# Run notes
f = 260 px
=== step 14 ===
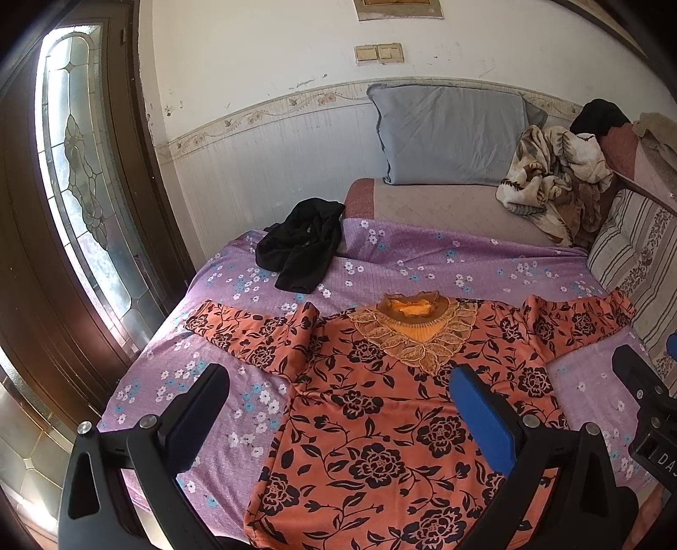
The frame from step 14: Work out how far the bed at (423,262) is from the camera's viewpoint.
709mm

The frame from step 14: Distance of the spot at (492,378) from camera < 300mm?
no

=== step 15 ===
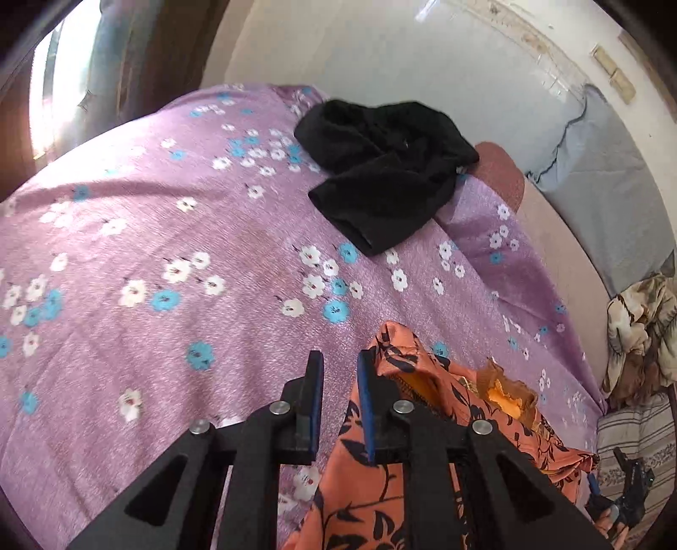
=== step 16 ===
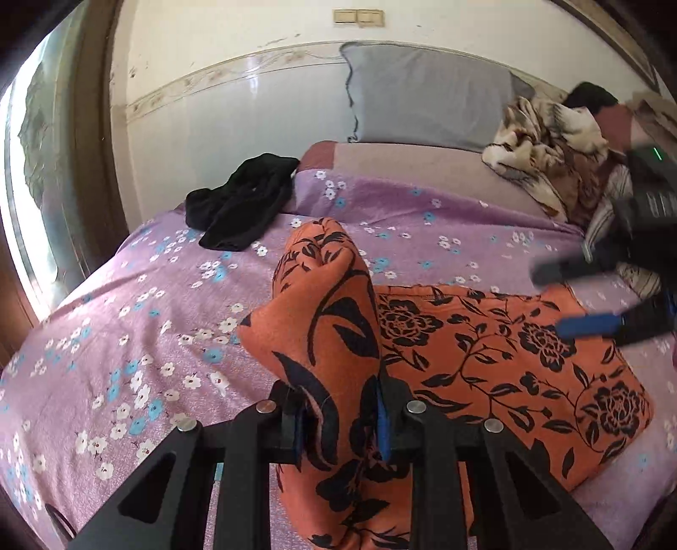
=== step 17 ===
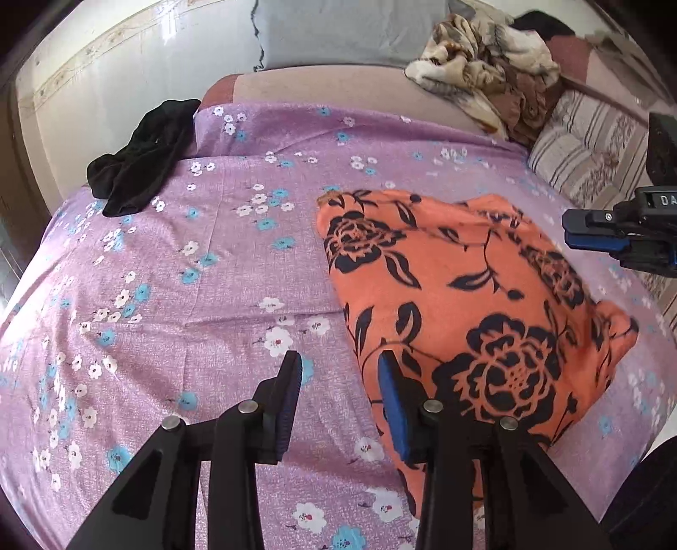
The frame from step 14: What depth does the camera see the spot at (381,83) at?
673mm

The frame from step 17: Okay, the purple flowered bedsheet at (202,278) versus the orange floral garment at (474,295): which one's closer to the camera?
the orange floral garment

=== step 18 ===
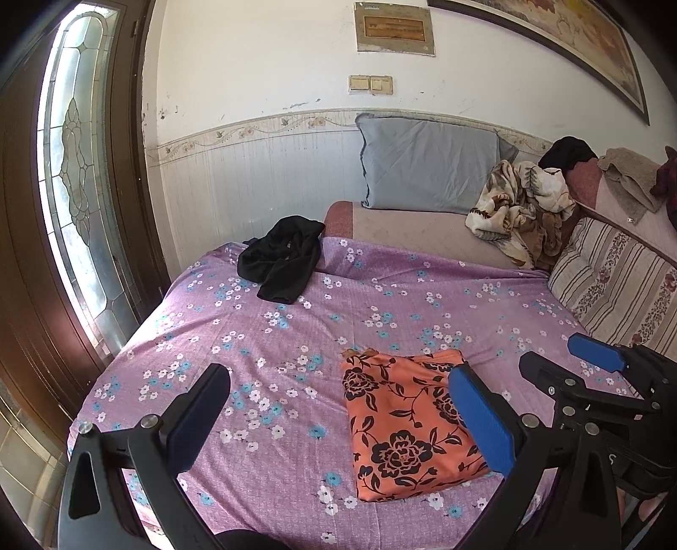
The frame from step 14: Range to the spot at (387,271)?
690mm

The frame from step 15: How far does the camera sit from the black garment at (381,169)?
302mm

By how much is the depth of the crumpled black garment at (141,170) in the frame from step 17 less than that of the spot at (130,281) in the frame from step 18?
505mm

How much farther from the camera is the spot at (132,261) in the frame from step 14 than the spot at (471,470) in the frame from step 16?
763mm

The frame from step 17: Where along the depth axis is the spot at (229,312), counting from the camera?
210mm

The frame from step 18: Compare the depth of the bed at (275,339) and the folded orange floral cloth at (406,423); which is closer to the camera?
the folded orange floral cloth

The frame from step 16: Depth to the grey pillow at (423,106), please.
571mm

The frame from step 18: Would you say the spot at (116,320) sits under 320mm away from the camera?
no

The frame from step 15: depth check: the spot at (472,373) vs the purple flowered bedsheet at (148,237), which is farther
the spot at (472,373)

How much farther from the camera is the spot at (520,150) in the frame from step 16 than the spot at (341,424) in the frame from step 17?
326mm

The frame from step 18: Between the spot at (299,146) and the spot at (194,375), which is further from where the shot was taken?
the spot at (299,146)

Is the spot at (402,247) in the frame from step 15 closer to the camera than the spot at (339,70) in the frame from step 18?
yes

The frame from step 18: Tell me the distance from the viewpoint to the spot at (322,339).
585mm

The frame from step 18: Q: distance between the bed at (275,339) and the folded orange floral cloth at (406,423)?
363mm

